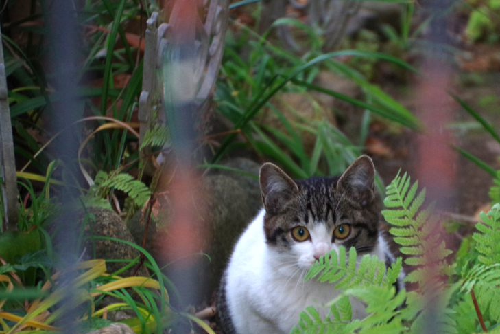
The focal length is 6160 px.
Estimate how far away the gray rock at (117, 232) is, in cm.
516.5
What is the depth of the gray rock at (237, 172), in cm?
536.6
